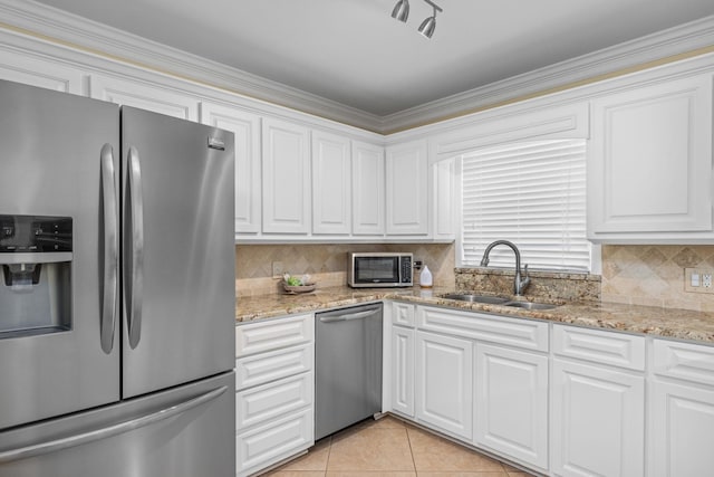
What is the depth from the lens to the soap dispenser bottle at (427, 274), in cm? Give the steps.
Opposite edges: (426, 264), (426, 287)
True size across the view ~ 18.9 cm
Size in pixels = 287 - 264 = 23 px
Focal length ~ 420 px
Depth = focal length * true size / size in pixels = 420 * 18.9 / 23 = 345.1 cm
